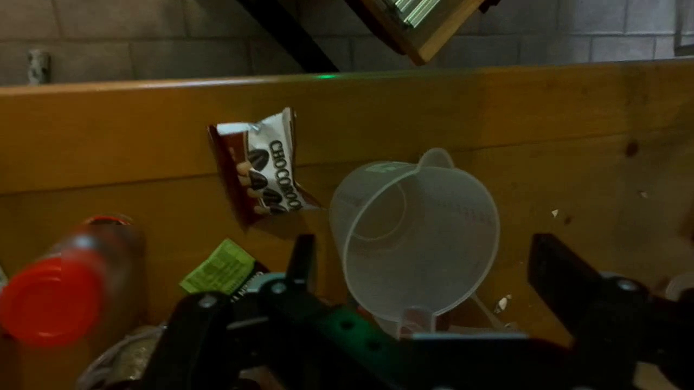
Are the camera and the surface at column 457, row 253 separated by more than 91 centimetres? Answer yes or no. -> No
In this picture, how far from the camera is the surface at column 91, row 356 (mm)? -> 387 millimetres
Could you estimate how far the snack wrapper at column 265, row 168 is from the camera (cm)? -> 35.6 centimetres
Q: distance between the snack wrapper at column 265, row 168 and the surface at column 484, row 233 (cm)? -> 20.4 centimetres
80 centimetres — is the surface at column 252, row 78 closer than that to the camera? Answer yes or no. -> Yes
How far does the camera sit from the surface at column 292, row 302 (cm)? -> 10.8 centimetres
